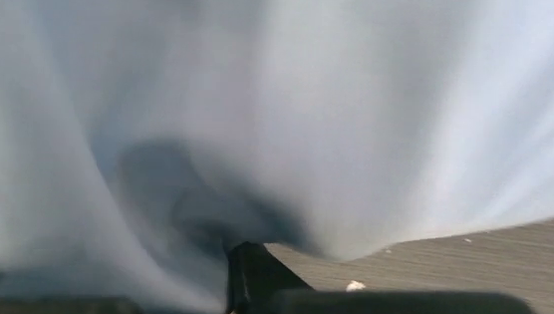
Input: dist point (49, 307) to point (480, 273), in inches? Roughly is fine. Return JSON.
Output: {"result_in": 10}
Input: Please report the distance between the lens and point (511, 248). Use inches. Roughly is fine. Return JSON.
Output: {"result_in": 10}
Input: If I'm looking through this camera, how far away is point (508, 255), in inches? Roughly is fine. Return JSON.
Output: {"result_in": 10}
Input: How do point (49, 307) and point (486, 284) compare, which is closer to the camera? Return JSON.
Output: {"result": "point (49, 307)"}
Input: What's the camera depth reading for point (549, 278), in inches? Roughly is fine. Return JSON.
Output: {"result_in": 10}
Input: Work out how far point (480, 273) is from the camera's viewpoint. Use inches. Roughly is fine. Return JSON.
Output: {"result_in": 10}
